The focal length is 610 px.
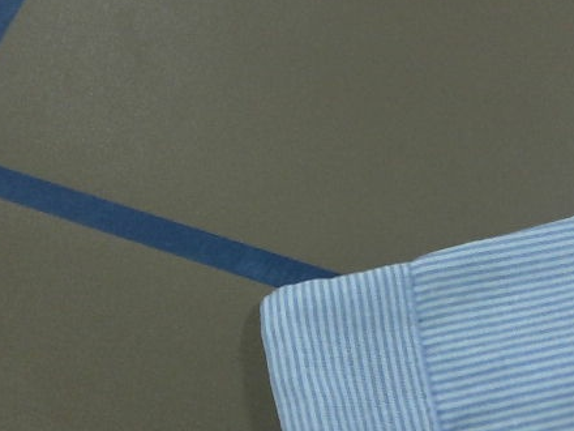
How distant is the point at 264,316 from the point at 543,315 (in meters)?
0.079

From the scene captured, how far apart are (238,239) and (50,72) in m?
0.091

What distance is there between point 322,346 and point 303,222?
0.130 feet

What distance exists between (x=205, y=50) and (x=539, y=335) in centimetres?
14.2

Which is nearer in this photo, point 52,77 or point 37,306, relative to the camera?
point 37,306

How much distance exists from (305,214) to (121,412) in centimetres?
7.7

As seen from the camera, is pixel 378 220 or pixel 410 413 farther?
pixel 378 220

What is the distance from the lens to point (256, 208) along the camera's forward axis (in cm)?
19.0

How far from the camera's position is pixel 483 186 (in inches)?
7.33

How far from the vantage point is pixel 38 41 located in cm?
22.0

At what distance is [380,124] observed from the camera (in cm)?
19.7

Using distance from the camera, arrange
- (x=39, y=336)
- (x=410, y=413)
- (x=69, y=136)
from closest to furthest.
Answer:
(x=410, y=413), (x=39, y=336), (x=69, y=136)

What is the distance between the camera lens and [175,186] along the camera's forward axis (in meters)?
0.195

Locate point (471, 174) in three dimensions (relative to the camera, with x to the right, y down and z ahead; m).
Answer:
(0.058, -0.013, 0.188)

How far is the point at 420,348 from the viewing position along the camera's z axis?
0.166m

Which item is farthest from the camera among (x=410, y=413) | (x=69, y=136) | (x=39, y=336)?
(x=69, y=136)

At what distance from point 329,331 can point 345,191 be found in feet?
0.149

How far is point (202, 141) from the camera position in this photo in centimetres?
20.0

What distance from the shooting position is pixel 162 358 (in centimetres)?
17.5

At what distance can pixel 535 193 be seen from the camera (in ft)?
0.603

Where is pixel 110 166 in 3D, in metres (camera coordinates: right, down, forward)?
(-0.057, -0.016, 0.199)

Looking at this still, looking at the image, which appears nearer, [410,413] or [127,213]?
[410,413]

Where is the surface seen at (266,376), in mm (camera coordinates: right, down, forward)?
(-6, 45, 170)
